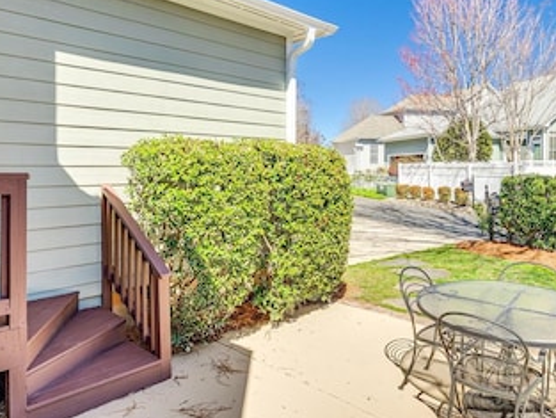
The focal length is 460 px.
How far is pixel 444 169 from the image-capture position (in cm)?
1771

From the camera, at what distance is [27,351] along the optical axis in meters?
3.13

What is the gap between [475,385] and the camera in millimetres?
2769

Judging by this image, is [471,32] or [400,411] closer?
[400,411]

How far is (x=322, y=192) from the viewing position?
16.0 feet

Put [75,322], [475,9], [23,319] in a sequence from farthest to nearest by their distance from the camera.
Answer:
[475,9] > [75,322] > [23,319]

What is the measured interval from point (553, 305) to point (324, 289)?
7.99ft

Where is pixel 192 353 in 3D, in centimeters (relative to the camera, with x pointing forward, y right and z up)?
(421, -74, -124)

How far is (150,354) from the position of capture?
3.76 m

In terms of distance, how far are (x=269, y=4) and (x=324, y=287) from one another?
3239 millimetres

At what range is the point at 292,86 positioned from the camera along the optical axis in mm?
5982

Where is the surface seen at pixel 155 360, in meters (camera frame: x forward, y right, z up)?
(3.67, -0.93, -1.13)

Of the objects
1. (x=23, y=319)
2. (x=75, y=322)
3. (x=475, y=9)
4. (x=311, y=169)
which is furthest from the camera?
(x=475, y=9)

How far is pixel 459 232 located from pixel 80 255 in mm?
9041

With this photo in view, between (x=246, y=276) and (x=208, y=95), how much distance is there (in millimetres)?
2201

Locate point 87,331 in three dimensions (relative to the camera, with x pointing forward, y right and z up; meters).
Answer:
(3.81, -1.51, -0.95)

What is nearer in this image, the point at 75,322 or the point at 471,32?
the point at 75,322

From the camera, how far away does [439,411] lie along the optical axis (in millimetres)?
3077

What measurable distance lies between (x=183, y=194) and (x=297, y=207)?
1.28 metres

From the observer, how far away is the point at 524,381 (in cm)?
267

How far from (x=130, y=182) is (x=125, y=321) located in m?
1.22

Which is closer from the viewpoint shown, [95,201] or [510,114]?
[95,201]

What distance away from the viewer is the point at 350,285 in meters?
6.18
